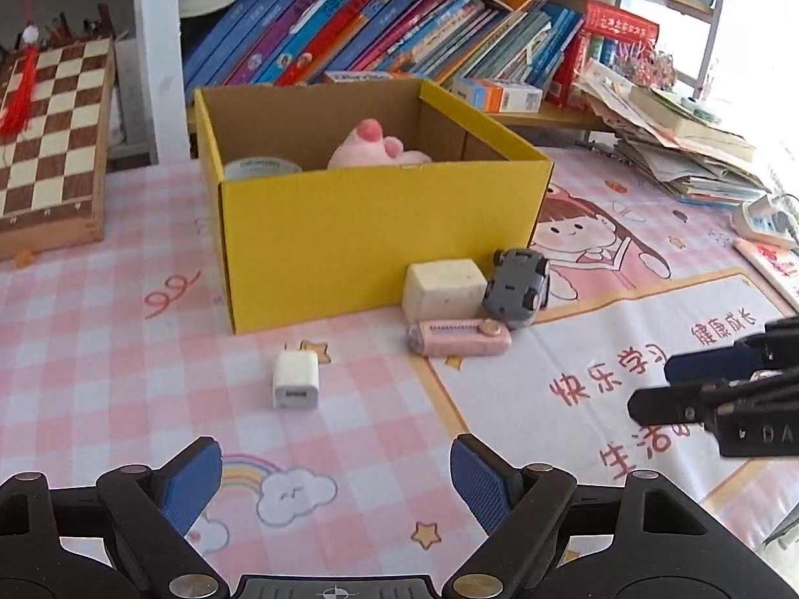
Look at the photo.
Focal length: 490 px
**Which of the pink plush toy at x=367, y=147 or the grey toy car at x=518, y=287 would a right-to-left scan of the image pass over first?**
The grey toy car

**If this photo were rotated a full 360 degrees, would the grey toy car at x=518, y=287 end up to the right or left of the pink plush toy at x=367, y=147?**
Right

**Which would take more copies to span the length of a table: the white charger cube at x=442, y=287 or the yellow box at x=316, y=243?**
The white charger cube

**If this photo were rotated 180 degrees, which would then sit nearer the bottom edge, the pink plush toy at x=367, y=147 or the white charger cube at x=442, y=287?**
The pink plush toy

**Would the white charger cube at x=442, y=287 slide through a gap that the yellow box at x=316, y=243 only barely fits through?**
Yes

